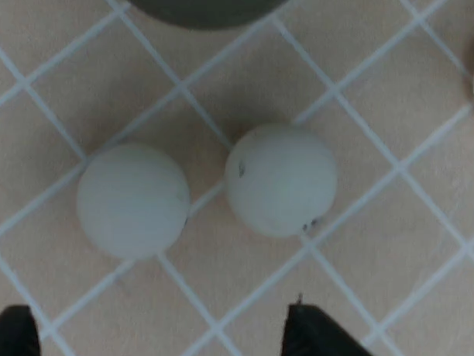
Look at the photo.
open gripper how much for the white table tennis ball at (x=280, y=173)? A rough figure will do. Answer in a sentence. To fit around the white table tennis ball at (x=280, y=173), the fingers should spread 4 cm.
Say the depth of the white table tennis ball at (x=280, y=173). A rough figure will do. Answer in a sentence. The white table tennis ball at (x=280, y=173) appears at a camera distance of 24 cm.
